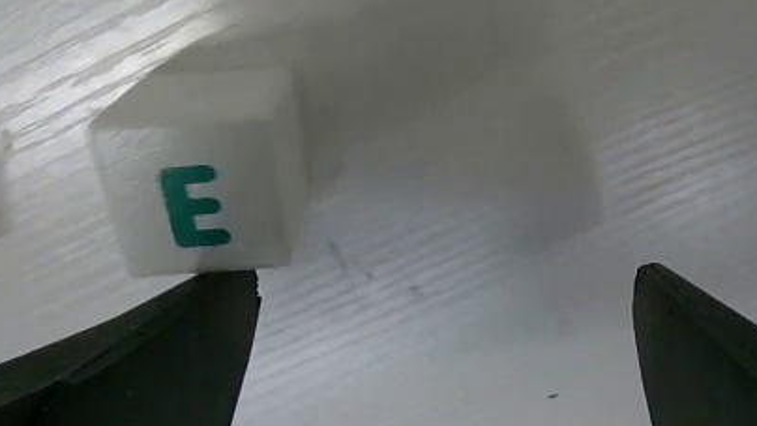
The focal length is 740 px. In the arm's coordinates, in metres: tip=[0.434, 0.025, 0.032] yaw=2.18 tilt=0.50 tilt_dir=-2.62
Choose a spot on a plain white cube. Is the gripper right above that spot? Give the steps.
Plain white cube: pixel (197, 152)
Going straight down, the gripper lands at: (441, 245)
Error right in the picture ≈ -0.038 m
Error up in the picture ≈ 0.034 m
Picture right, in the arm's axes = (cos(yaw), sin(yaw)) = (cos(2.18), sin(2.18)) = (-0.572, 0.820)
Picture up, in the arm's axes = (-sin(yaw), cos(yaw)) = (-0.820, -0.572)
Move = error right × picture right + error up × picture up = -0.038 × (-0.572, 0.820) + 0.034 × (-0.820, -0.572) = (-0.006, -0.051) m
Goal = tip + move = (0.434, 0.025) + (-0.006, -0.051) = (0.428, -0.026) m
Length of the move = √((-0.006)² + (-0.051)²) = 0.051 m
Lined up (within 0.02 m)? 0.051 ≥ 0.02, so no
